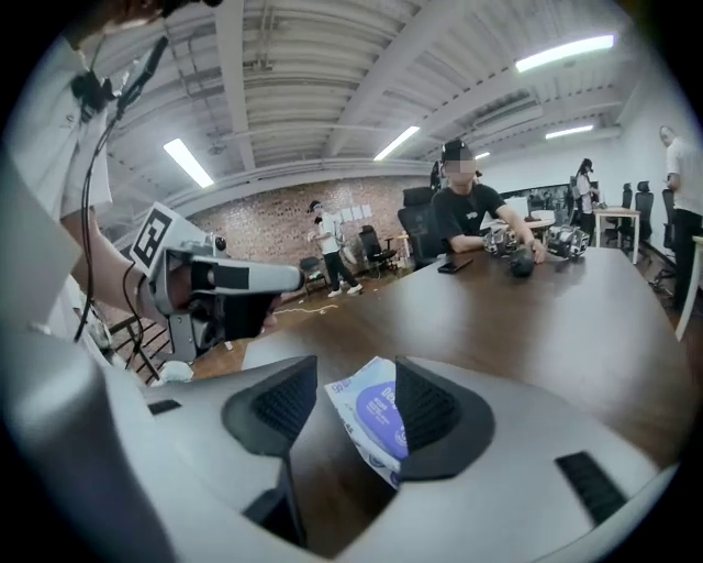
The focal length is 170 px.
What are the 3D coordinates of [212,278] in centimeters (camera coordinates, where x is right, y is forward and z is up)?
(-12.9, 12.5, -0.1)

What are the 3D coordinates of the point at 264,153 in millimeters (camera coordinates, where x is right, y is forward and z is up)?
(-1736, 2535, 2404)

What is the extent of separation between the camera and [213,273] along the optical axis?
0.12m

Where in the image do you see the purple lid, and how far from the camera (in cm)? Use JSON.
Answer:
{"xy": [385, 412], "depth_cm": 15.5}

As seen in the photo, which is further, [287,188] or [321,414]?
[287,188]

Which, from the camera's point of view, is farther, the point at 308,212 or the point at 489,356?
the point at 308,212

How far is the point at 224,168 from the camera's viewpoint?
236.2 cm

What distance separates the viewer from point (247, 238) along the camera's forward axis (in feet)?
9.80

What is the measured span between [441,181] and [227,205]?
3721 mm

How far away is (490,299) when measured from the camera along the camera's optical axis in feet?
1.10

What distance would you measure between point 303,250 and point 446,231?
3166 mm

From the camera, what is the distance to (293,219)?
10.936 ft

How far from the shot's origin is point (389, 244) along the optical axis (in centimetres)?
373.9

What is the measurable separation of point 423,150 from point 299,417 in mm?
5500

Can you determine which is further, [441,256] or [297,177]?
[297,177]

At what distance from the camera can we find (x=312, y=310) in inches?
106.18

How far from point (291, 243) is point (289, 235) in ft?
0.56

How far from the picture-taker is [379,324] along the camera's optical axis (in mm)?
385
